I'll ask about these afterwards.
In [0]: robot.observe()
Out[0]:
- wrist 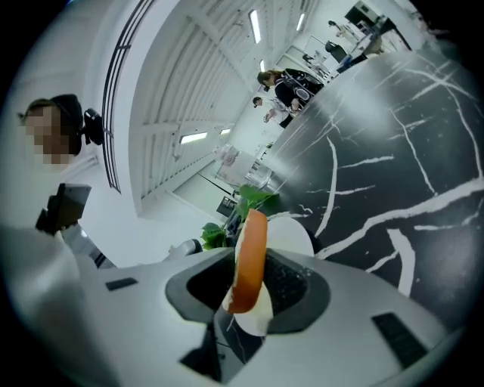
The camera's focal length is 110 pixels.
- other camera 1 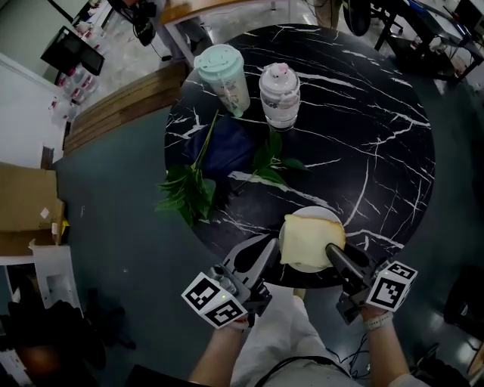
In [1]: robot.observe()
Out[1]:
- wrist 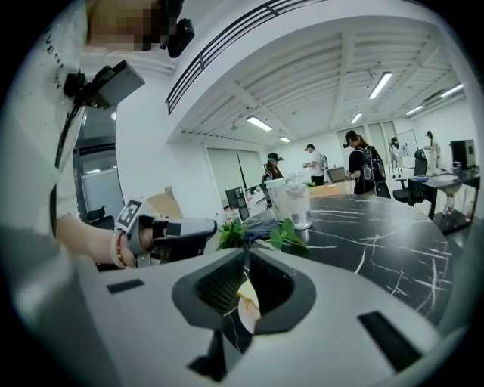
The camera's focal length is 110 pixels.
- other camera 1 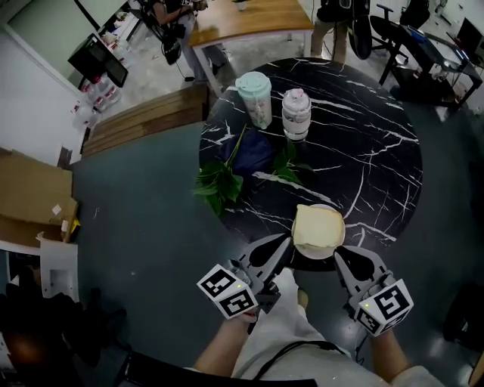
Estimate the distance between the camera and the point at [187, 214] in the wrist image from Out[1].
263.9 centimeters
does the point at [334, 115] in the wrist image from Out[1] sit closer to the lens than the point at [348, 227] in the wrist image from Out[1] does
No
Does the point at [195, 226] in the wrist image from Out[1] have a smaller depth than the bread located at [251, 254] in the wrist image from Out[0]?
No
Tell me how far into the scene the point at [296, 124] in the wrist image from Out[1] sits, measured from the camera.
381.3 centimeters
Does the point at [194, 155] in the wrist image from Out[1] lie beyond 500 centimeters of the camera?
No
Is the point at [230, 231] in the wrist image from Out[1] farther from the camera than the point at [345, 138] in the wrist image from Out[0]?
Yes
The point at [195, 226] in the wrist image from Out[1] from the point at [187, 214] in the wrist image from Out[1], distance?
285.6 centimeters
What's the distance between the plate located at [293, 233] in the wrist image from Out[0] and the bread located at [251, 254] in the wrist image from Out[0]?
7.0 centimeters
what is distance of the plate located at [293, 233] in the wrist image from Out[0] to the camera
13.2 centimeters
